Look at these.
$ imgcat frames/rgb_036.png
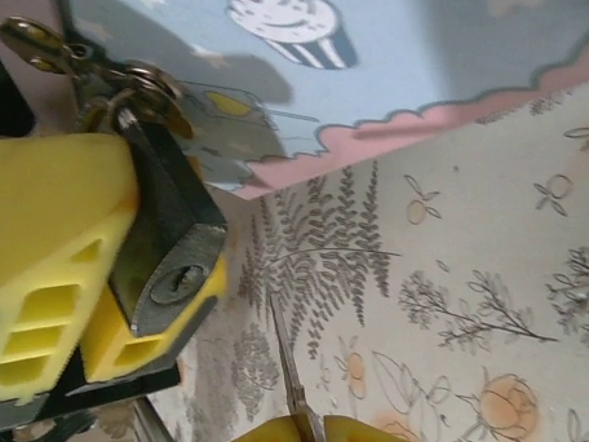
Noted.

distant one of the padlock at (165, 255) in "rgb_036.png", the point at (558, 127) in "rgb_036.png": The point at (558, 127) in "rgb_036.png".
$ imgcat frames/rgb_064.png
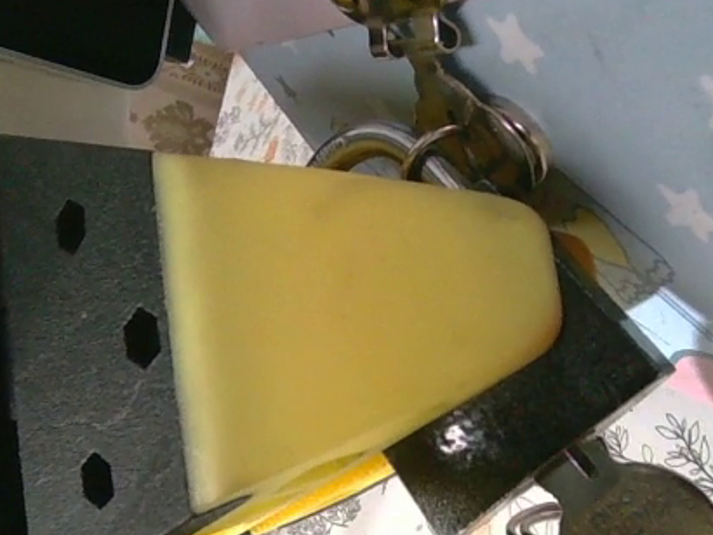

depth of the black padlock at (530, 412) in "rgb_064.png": 3 inches.
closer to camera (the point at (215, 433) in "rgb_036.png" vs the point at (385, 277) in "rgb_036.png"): The point at (385, 277) in "rgb_036.png".
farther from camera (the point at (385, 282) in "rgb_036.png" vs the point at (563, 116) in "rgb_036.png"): The point at (385, 282) in "rgb_036.png".
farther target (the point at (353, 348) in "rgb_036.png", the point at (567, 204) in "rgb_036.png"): The point at (353, 348) in "rgb_036.png".
